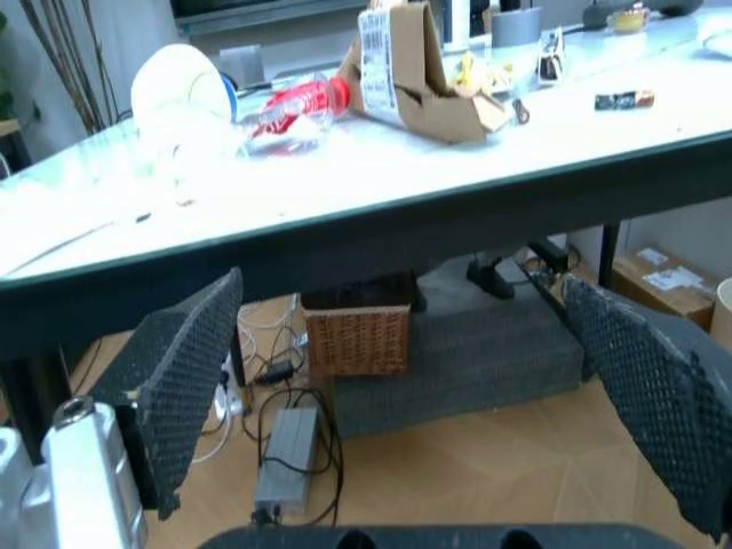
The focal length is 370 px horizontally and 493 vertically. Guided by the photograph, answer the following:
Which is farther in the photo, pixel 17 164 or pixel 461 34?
pixel 17 164

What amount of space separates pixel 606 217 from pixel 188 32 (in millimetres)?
2480

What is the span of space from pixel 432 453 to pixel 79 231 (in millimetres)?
987

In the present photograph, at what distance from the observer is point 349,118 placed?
0.436 meters

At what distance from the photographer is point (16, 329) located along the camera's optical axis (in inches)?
9.49

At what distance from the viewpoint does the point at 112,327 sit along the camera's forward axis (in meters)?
0.250

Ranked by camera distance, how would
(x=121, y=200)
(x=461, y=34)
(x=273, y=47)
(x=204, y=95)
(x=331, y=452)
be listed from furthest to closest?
(x=273, y=47), (x=331, y=452), (x=461, y=34), (x=204, y=95), (x=121, y=200)

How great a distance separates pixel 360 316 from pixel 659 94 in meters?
0.797

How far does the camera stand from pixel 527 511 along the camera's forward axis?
91.1 cm

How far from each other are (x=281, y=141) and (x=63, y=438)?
33.6 centimetres

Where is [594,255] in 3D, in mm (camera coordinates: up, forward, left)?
(58, 1639, -1028)

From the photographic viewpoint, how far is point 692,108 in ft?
0.972

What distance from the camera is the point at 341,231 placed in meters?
0.243

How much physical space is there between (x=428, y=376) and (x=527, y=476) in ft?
1.079

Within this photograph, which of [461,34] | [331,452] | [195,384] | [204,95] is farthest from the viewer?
[331,452]

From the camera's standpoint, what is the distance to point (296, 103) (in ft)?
1.081

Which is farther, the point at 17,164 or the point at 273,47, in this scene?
the point at 273,47

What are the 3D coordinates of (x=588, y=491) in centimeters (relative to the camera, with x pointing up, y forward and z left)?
(-41.7, 92.9, -57.1)

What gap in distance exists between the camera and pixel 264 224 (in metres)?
0.237

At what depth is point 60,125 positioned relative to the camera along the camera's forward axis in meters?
2.352

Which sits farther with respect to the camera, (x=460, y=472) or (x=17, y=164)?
(x=17, y=164)

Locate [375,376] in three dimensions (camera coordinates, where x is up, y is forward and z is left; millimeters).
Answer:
(-240, 1141, -36)

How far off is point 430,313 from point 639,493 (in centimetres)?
69.3
